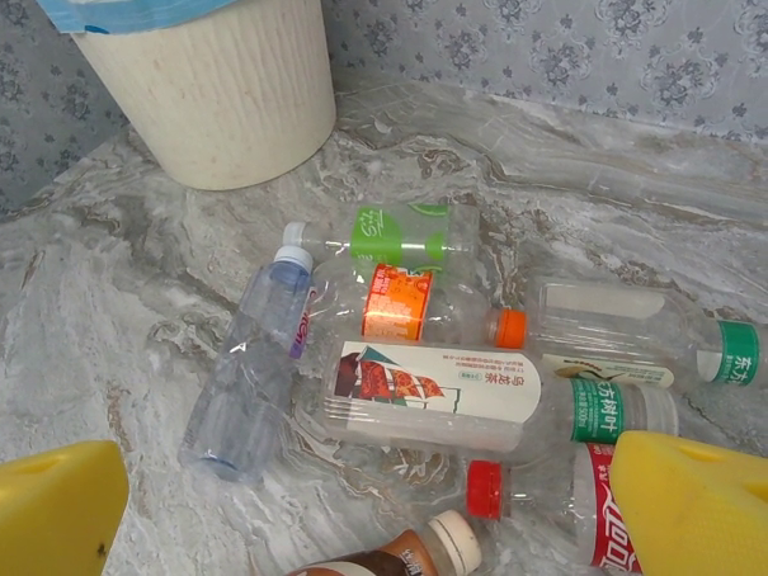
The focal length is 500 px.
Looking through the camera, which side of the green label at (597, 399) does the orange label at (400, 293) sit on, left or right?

left

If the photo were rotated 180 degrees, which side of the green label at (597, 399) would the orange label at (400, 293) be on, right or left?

right

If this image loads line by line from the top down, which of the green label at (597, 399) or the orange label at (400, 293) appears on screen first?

the orange label

